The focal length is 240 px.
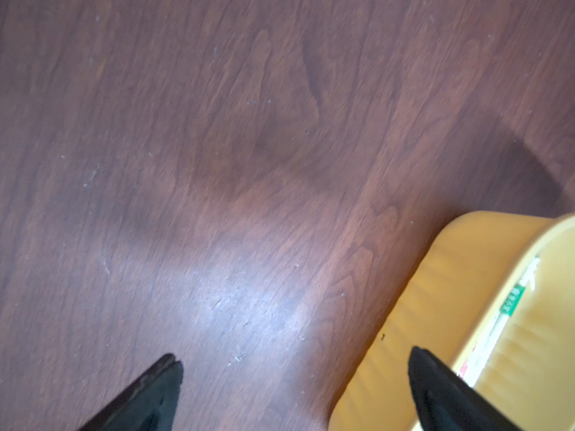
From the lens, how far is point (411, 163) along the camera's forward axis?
6.28 inches

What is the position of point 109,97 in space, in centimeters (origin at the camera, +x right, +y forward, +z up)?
(-8.1, 11.5, 5.1)

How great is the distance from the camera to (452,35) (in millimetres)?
146

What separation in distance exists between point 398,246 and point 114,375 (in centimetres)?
19.6

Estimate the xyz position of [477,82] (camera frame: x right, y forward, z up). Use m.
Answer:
(0.129, 0.158, 0.084)

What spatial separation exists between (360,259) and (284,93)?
0.366 ft

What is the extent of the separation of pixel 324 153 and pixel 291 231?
0.05 metres

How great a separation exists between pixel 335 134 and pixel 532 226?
11.8cm

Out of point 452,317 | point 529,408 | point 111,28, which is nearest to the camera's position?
point 111,28

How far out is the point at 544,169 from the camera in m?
0.19

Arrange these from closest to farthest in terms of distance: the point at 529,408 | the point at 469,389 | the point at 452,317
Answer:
the point at 469,389 → the point at 452,317 → the point at 529,408

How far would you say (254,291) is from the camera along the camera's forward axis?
0.507 feet

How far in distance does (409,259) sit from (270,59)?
0.509 ft

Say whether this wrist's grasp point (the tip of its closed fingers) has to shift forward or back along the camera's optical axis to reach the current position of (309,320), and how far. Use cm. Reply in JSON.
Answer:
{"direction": "forward", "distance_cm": 7.4}

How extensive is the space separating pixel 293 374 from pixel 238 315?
6.5 cm

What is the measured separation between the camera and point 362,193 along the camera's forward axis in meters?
0.16

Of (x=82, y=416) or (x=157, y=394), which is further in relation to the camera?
(x=82, y=416)

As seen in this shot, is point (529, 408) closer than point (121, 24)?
No

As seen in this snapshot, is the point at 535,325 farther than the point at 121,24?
Yes

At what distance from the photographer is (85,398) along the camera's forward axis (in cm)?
14.5

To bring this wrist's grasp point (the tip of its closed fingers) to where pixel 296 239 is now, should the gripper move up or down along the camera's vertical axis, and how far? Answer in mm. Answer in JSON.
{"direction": "up", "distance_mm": 37}

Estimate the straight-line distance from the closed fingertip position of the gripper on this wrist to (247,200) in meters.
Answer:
0.08

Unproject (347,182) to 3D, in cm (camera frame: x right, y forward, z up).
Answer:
(3.8, 15.2, 1.9)

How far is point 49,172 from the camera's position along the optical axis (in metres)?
0.12

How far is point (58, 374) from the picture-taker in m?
0.14

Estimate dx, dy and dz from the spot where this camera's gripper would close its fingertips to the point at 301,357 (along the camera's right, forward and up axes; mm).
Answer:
(6, 80, -45)

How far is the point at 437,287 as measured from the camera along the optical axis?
0.15m
